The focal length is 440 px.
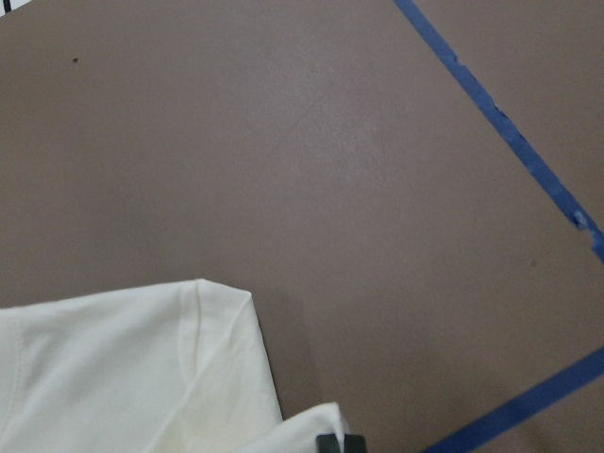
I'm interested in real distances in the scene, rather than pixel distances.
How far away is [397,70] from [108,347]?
0.777ft

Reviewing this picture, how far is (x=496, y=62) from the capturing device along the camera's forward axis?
26.4 cm

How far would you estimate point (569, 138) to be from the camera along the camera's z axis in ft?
0.80

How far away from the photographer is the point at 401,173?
0.25 meters

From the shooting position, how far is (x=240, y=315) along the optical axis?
0.23 metres

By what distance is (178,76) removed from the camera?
0.30 m

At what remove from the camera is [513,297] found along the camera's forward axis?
0.22m

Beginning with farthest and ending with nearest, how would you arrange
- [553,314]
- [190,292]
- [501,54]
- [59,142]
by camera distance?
1. [59,142]
2. [501,54]
3. [190,292]
4. [553,314]

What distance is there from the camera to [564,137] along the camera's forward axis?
0.797 ft

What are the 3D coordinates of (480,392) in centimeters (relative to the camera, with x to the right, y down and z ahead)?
(8.5, 8.0, 20.8)

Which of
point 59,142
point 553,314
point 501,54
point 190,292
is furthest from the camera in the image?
point 59,142

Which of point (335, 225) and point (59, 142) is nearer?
point (335, 225)

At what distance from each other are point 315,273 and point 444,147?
10.4cm

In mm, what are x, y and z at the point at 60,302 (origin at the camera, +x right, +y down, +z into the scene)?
(-142, 45, 255)

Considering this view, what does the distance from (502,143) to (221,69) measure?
0.603 feet

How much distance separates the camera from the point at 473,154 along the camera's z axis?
0.812 feet

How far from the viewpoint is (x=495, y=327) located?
8.52 inches

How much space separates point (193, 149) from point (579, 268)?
22.7 cm

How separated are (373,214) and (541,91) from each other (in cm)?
12.3

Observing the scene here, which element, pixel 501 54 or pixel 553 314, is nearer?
pixel 553 314

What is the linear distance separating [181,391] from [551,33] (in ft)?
0.98

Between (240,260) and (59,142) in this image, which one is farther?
(59,142)

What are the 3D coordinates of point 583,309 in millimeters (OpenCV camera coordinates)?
(137, 41, 213)
